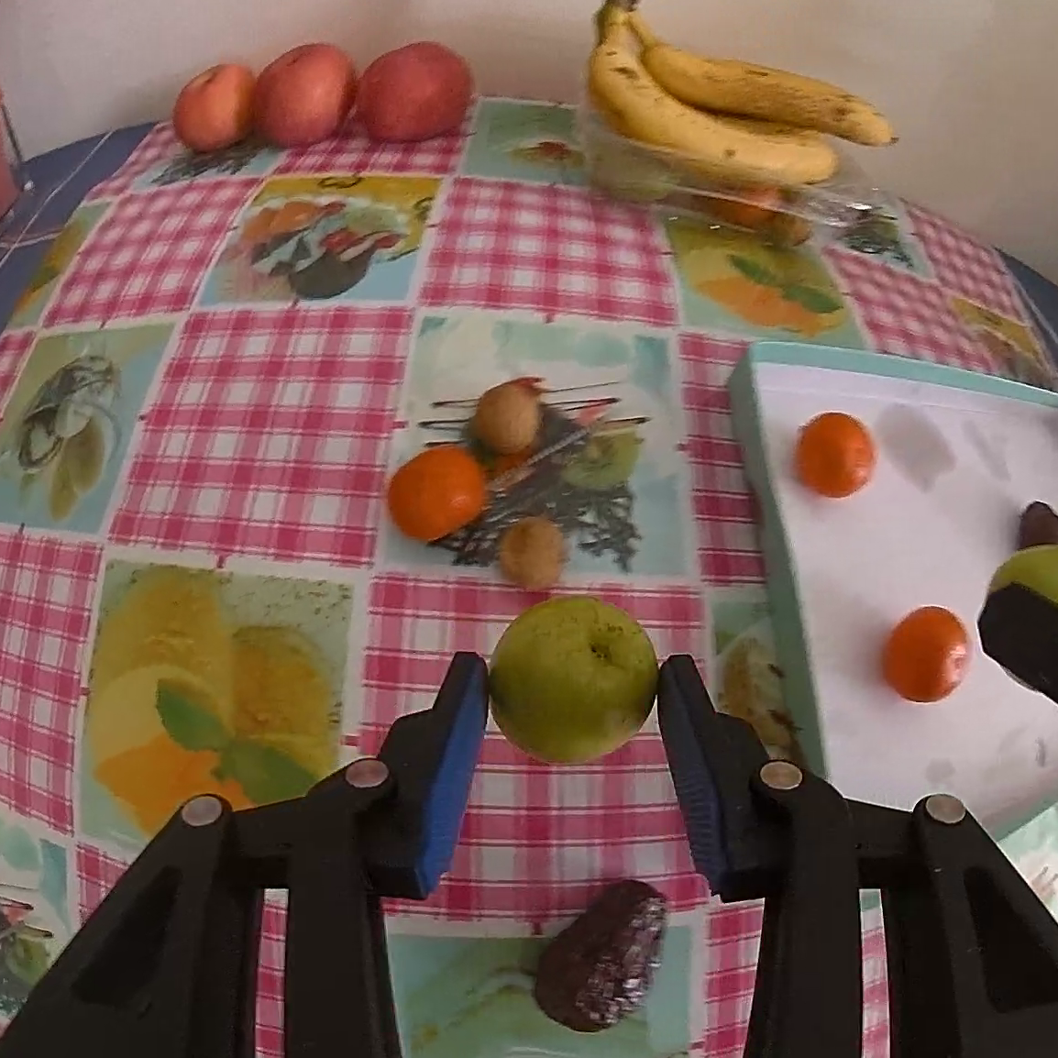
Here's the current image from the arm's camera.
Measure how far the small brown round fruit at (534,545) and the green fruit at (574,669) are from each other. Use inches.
3.2in
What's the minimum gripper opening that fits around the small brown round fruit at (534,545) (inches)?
0.9in
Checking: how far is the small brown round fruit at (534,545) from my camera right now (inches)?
7.3in
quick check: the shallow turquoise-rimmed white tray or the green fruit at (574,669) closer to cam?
the green fruit
